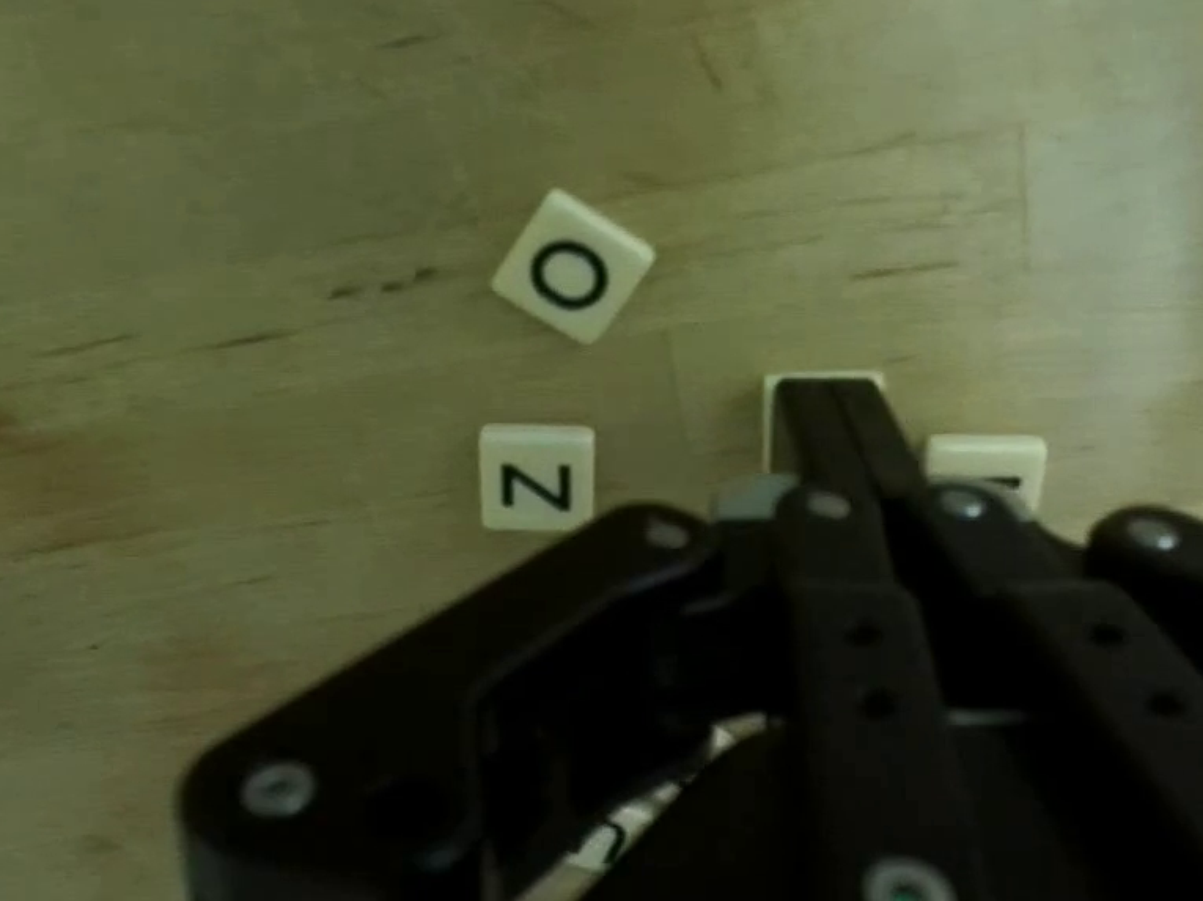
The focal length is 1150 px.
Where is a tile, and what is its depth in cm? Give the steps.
Position in the image: (579, 261)
Endpoints: (521, 235), (627, 304)
Size in the image = √((627 - 521)² + (304 - 235)²) = 126 px
True size ≈ 1.9 cm
Depth = focal length · true size / size in the image = 1150 · 1.9 / 126 = 17.3 cm
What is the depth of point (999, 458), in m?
0.19
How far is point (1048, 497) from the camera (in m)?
0.19
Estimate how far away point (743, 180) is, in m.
0.17
